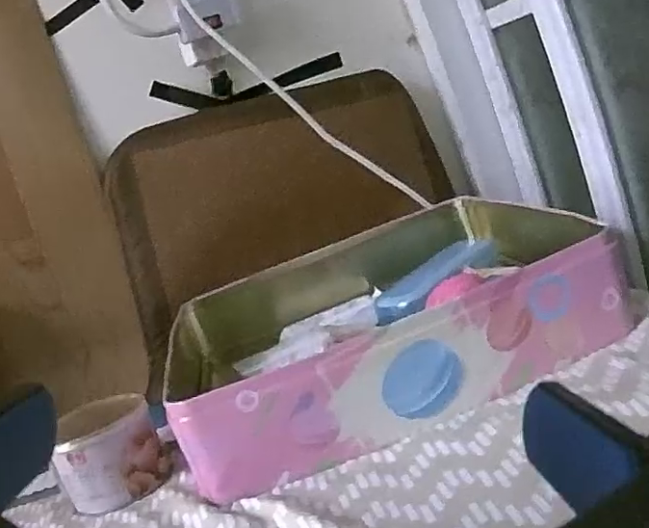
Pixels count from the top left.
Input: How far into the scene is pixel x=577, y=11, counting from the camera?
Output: 55.9 cm
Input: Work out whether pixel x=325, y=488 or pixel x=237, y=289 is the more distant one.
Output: Pixel x=237, y=289
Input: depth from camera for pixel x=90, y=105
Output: 73.7 cm
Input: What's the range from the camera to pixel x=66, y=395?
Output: 75.1 cm
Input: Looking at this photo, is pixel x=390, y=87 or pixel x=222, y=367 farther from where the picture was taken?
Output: Pixel x=390, y=87
